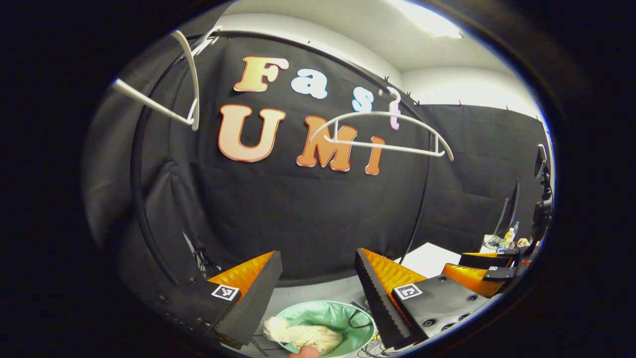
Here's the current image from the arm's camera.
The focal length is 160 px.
**Question:** Is the point at <415, 191> more distant from the camera than 60 centimetres? (yes/no)
**Answer:** Yes

**Question:** Find the distance between the point at <208, 239> and the point at <242, 177>. Give it in centimeters. Use a full sentence.
**Answer:** The real-world distance between the point at <208, 239> and the point at <242, 177> is approximately 47.4 centimetres.

**Question:** The point at <363, 151> — depth? Give it in centimeters. Use a full sentence.
**Answer:** From where the picture was taken, the point at <363, 151> is about 93.0 centimetres away.

